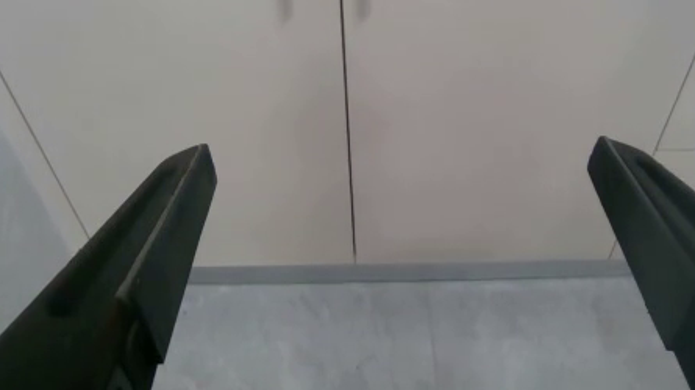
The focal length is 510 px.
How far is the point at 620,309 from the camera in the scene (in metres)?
0.860

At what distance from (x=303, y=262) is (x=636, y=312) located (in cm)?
58.4

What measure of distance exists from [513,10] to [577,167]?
26.6cm

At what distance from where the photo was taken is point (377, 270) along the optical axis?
905 millimetres

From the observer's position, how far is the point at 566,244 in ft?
2.613

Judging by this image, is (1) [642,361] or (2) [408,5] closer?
(2) [408,5]

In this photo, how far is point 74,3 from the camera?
1.708 ft

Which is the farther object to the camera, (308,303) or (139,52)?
(308,303)

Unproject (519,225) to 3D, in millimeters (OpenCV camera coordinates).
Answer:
(267, 46, 765)

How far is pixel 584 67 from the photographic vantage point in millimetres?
579

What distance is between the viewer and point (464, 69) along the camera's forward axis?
0.580m

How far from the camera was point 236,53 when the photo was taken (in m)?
0.564

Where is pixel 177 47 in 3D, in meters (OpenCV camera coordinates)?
(-0.187, -0.164, 0.558)

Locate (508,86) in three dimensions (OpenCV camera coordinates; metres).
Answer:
(0.196, -0.132, 0.597)

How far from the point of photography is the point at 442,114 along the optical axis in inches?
24.61

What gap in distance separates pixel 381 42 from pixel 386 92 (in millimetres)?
66

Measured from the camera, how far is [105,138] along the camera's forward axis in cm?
63.8

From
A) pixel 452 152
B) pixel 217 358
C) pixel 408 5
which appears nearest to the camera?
pixel 408 5

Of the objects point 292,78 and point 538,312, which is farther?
point 538,312

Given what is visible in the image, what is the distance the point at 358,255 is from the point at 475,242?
0.615 ft

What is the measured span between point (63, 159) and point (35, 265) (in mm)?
150

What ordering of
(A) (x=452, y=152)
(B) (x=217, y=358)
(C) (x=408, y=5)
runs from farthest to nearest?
(B) (x=217, y=358), (A) (x=452, y=152), (C) (x=408, y=5)

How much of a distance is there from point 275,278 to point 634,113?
636 millimetres
